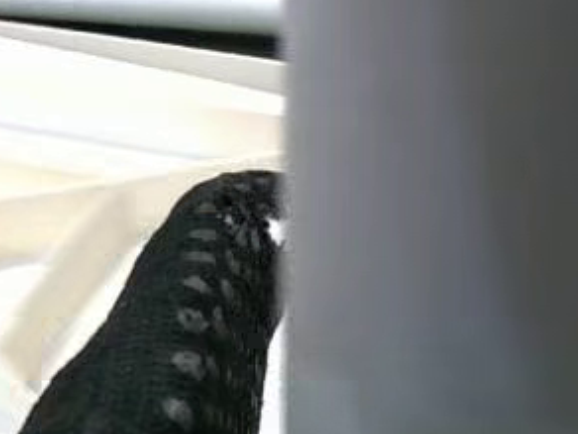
Operator: How far off is pixel (456, 161) from whoever took this picture in centimetres? Answer in JSON.
Robot: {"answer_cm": 6.1}
Operator: Quick one: pixel (200, 14) or pixel (420, 24), which is farther out from the camera? Answer in JSON.
Robot: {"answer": "pixel (200, 14)"}
Operator: From the camera's point of view, which is nearer: pixel (561, 248) or pixel (216, 308)? Answer in JSON.
Robot: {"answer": "pixel (561, 248)"}
Operator: Straight-line distance, pixel (200, 14) to pixel (62, 385) in centimetres? Answer in JSON.
Robot: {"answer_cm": 44.3}
Operator: Looking at this photo, what's the depth of pixel (62, 385) in centimetres? Answer in JSON.
Robot: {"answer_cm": 6.6}
